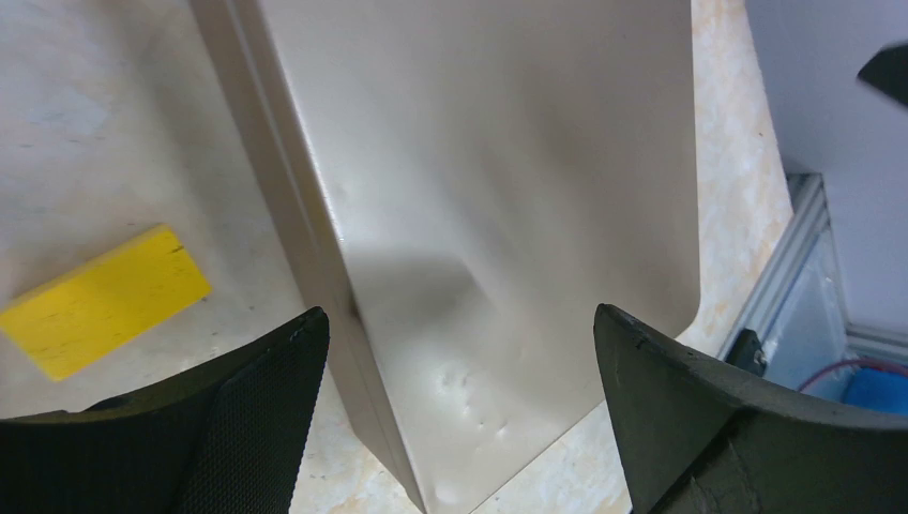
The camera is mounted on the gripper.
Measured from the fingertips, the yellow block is 116 millimetres away.
